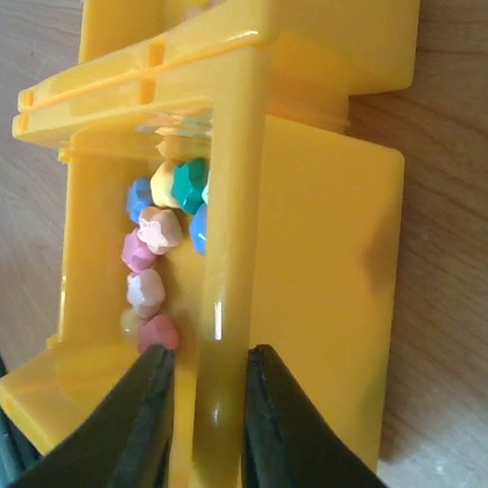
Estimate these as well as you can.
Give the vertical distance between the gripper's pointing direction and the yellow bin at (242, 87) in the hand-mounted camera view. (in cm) up 5.6 cm
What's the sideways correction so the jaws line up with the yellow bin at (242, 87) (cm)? right 0.5 cm
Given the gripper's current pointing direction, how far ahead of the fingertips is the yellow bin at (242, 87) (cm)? 1.3 cm
